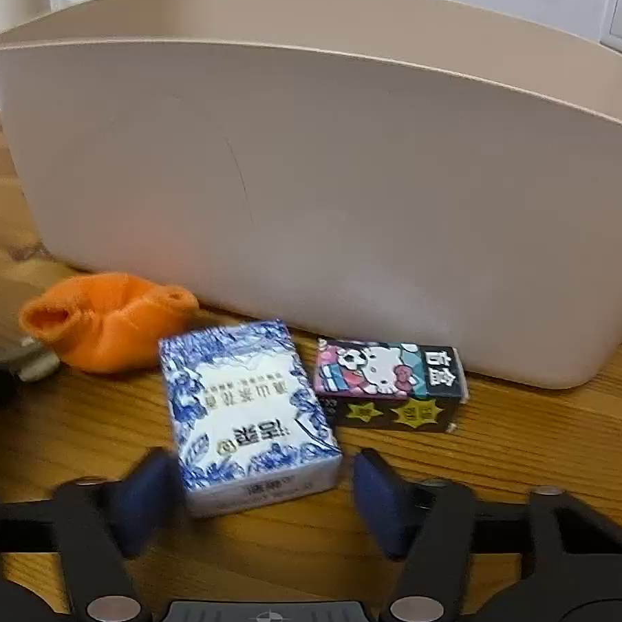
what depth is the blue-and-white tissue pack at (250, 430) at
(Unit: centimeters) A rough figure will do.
approx. 15 cm

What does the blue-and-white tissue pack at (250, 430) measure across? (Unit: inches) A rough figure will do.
approx. 2 in

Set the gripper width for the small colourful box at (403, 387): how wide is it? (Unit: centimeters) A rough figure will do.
approx. 3 cm

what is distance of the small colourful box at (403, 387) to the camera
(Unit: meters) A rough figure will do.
approx. 0.16 m

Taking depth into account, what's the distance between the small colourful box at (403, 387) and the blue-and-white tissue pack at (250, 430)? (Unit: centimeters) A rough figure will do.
approx. 5 cm

